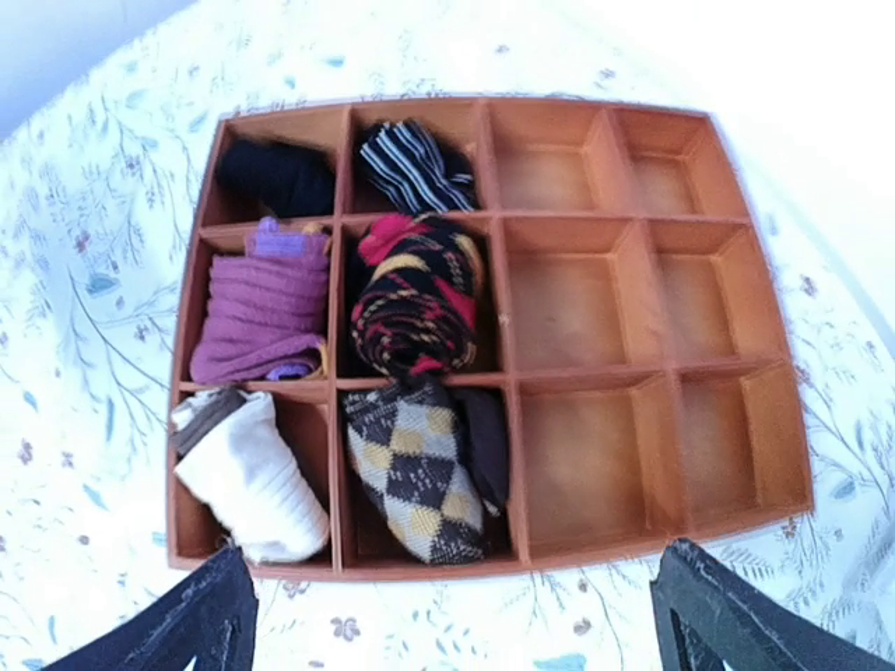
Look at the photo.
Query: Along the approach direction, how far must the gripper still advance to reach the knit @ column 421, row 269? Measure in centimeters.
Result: Approximately 14.0 cm
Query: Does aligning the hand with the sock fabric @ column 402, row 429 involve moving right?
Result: No
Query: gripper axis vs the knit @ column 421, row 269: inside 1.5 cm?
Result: No
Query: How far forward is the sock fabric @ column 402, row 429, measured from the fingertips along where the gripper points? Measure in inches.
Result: Approximately 4.0 in
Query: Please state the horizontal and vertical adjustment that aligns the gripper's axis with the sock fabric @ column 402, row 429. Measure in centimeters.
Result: Left by 2.1 cm / down by 3.5 cm
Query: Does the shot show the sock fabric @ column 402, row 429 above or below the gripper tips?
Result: Above
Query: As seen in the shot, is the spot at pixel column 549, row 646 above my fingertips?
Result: No
